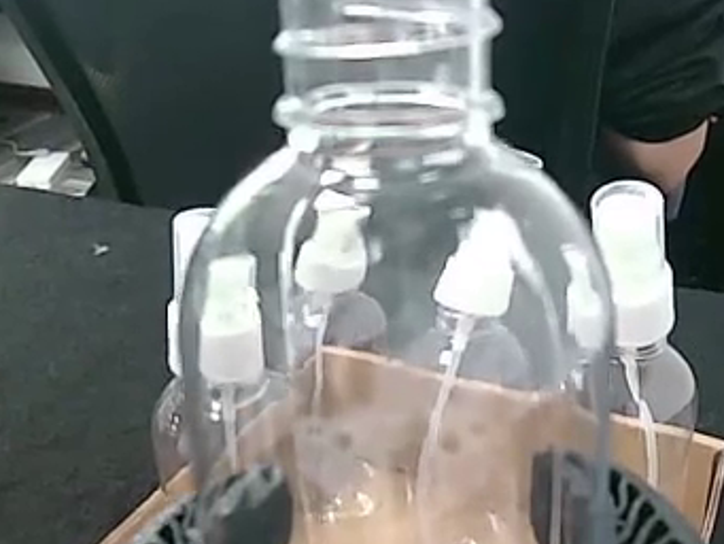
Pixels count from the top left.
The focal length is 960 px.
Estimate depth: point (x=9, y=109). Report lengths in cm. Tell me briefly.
Measured from the camera, point (x=9, y=109) is 230.9 centimetres away.
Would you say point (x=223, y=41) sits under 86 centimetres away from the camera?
yep
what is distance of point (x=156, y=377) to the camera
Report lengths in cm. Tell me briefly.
The depth of point (x=156, y=377) is 41.4 centimetres.
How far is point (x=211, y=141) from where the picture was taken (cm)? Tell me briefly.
Measured from the camera, point (x=211, y=141) is 71.5 centimetres away.
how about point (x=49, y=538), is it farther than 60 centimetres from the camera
nope
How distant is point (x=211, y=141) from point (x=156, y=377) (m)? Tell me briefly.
The straight-line distance between point (x=156, y=377) and point (x=211, y=141) is 0.332 metres.
